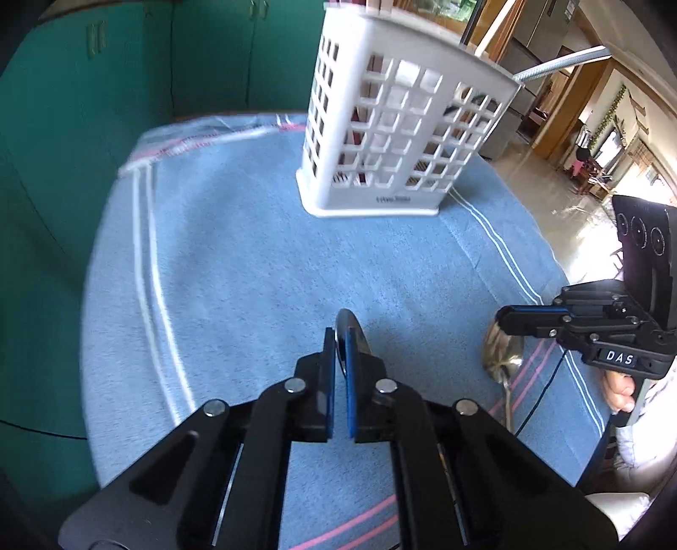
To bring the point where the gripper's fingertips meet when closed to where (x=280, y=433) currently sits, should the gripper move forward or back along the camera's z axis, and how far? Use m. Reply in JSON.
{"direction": "back", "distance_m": 0.074}

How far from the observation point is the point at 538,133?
287.7cm

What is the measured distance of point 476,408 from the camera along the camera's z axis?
6.4cm

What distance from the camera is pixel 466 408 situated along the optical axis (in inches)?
2.55

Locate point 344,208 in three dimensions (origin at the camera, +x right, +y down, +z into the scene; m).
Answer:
(0.005, -0.050, 0.210)

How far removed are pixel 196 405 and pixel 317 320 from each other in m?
0.09

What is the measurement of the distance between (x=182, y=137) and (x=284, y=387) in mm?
283

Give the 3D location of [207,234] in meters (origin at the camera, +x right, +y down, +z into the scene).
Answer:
(-0.095, -0.025, 0.172)

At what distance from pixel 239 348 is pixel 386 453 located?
0.344 ft

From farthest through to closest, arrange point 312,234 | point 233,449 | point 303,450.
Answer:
point 312,234
point 303,450
point 233,449

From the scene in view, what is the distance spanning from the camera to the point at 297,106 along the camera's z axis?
4.154 feet

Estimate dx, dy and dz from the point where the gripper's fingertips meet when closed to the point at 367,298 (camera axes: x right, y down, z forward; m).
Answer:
(0.020, -0.015, 0.046)

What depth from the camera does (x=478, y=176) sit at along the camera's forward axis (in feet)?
1.04

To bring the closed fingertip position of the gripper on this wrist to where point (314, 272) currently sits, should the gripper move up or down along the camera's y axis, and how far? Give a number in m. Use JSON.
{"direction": "up", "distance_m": 0.033}

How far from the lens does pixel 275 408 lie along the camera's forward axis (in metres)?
0.07

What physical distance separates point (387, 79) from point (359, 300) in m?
0.14

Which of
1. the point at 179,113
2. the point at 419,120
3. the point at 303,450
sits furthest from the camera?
the point at 179,113

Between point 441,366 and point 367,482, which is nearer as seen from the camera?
point 367,482

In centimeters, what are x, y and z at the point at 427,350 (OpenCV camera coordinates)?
(6.1, 5.6, 16.4)

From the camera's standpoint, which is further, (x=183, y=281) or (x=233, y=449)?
(x=183, y=281)

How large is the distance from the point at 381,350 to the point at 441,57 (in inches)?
7.20

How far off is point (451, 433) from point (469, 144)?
0.650ft

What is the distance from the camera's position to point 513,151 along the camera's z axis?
7.459 ft

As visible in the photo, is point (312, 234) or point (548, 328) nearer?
point (548, 328)

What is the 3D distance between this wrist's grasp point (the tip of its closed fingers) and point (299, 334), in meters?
0.03

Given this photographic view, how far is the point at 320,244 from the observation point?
7.63 inches

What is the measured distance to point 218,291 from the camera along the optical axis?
152mm
